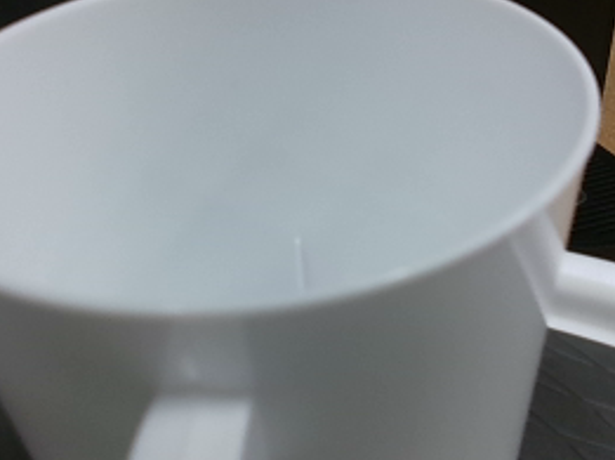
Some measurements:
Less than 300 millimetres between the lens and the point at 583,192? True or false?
False.
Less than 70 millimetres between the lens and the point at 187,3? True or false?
False.
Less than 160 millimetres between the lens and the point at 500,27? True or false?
True.
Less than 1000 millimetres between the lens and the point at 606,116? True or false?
True.
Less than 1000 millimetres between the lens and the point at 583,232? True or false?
True.
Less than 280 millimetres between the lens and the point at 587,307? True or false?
True.
